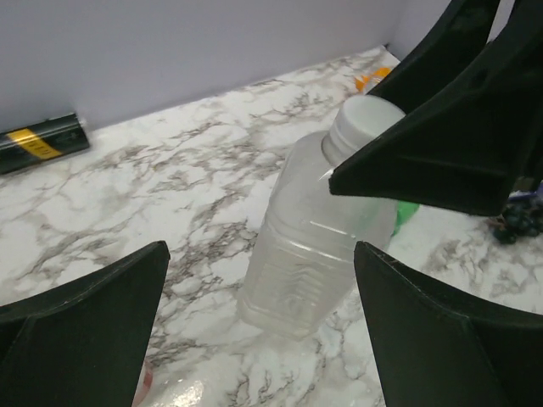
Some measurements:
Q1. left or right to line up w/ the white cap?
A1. right

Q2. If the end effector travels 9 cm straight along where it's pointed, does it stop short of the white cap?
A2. no

